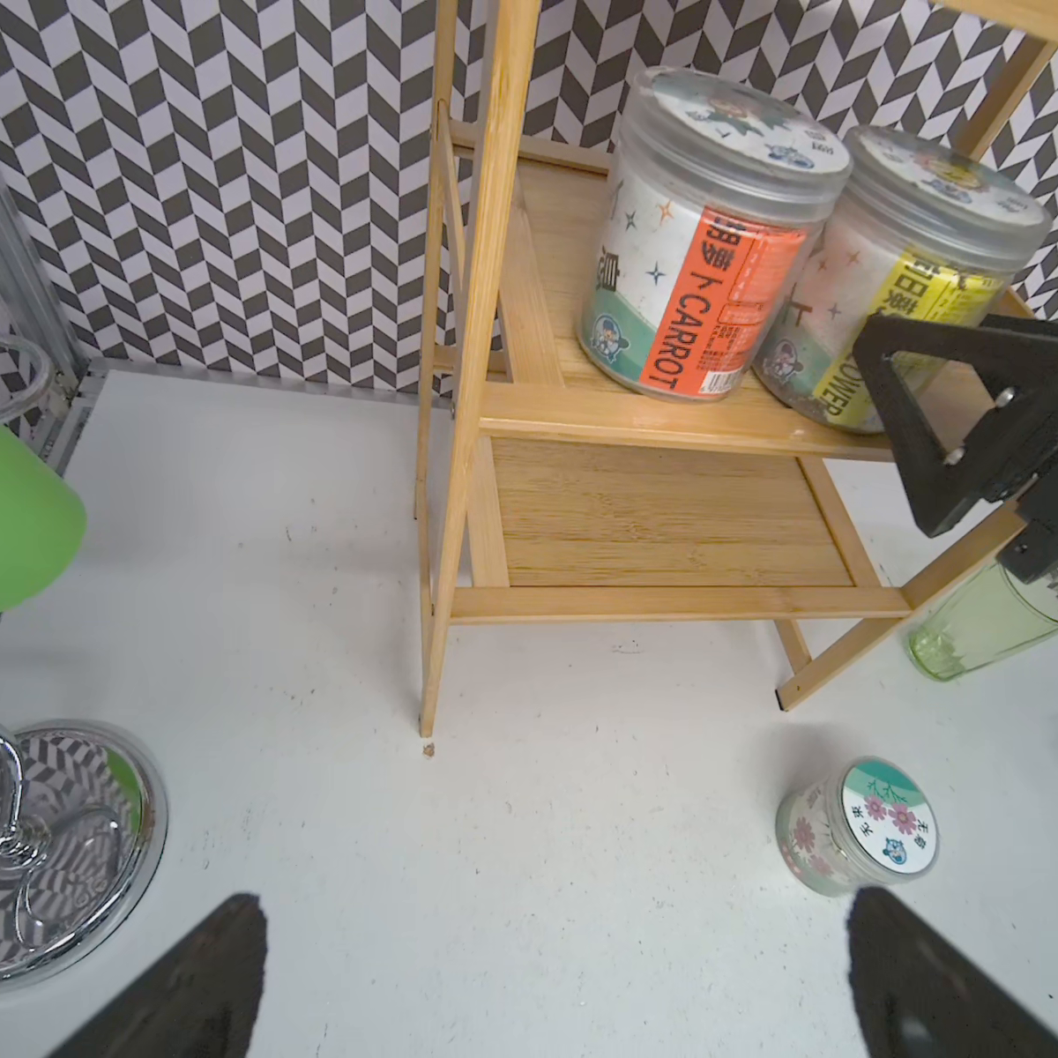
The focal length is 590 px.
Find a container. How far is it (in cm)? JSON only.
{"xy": [726, 178], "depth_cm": 19.2}
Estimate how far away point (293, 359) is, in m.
0.622
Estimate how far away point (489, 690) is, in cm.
49.7
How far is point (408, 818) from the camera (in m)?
0.432
